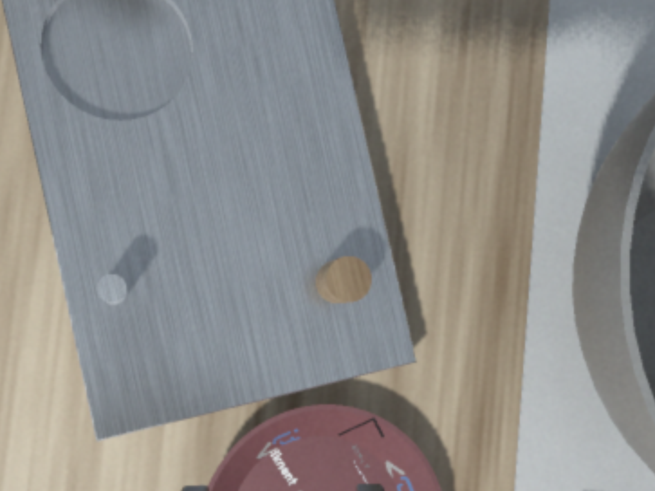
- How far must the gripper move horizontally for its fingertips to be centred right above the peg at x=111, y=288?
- 1.8 in
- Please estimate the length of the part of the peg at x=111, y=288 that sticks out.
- 0.8 in
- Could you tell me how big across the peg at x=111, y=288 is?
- 0.3 in
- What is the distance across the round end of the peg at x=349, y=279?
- 0.6 in
